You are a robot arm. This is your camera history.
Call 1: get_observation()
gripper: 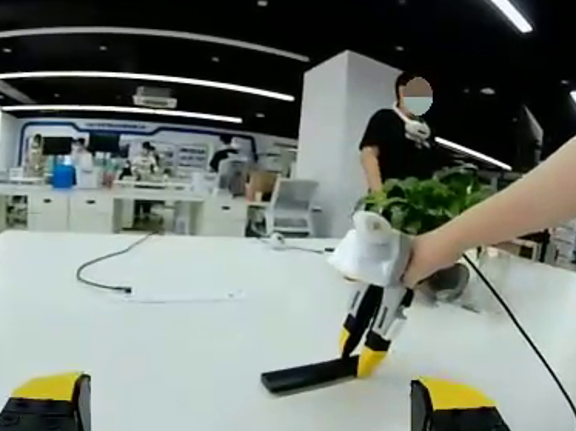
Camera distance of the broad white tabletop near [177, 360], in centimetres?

37.1 centimetres

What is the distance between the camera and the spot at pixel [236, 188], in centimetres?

338.8 centimetres

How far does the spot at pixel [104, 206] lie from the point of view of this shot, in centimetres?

233.5 centimetres

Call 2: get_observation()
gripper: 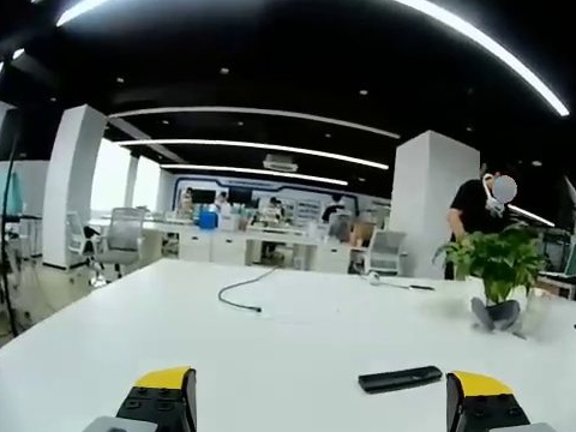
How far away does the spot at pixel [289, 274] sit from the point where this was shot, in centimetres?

106.8 centimetres

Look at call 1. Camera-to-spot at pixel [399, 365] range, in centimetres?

41.5 centimetres

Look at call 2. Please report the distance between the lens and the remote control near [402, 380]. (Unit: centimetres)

30.1 centimetres

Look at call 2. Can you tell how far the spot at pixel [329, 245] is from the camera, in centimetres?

286.5 centimetres

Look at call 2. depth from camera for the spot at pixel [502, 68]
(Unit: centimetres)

132.9 centimetres

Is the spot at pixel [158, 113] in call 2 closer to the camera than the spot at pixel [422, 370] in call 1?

no

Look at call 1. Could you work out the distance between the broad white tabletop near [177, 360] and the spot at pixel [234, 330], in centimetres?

12.9 centimetres

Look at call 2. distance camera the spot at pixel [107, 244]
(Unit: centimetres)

226.6 centimetres

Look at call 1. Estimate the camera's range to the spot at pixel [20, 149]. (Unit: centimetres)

397.2 centimetres

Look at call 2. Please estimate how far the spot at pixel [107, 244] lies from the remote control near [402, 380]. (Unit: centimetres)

293.5 centimetres

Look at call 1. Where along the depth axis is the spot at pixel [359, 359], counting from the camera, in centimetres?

37.9 centimetres

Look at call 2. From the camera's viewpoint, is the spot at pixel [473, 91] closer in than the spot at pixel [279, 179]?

yes

